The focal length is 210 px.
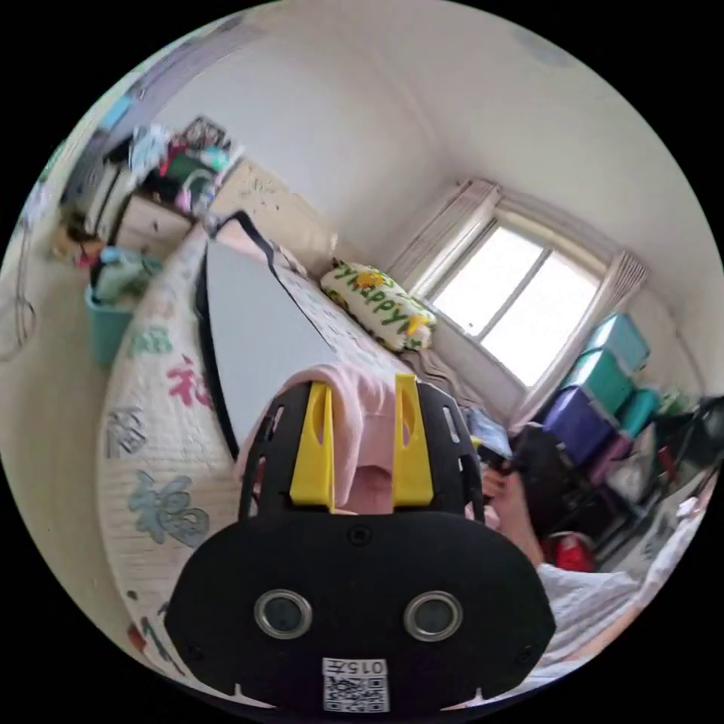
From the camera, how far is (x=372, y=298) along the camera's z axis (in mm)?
1735

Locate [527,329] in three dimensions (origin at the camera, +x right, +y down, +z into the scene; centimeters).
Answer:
(166.3, -40.3, 178.7)

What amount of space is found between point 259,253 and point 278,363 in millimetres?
1315

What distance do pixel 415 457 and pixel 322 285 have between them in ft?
6.57

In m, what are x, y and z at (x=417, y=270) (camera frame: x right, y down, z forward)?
(0.573, -1.093, 2.165)

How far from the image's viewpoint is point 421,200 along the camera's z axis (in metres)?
2.26

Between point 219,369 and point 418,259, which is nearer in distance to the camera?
point 219,369

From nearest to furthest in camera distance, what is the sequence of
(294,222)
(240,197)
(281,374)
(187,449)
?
1. (187,449)
2. (281,374)
3. (240,197)
4. (294,222)

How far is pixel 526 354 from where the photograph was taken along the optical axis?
1.76 meters

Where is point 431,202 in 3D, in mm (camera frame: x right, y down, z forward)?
(858, -2164, 2176)

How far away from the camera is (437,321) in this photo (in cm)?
207.5

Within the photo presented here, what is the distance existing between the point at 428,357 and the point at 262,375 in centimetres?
159.7

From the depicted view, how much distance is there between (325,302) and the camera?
156.1 centimetres

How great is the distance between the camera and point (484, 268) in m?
2.10

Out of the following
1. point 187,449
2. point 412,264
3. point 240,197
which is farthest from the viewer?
point 412,264

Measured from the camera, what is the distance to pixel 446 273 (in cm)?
229.8

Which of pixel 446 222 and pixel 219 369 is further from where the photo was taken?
pixel 446 222

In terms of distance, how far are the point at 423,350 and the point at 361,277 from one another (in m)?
0.85

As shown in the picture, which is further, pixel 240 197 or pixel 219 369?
pixel 240 197

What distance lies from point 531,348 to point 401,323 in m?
1.39

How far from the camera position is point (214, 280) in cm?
54.2

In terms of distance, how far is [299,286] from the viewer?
142.7cm

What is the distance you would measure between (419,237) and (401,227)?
40.7cm
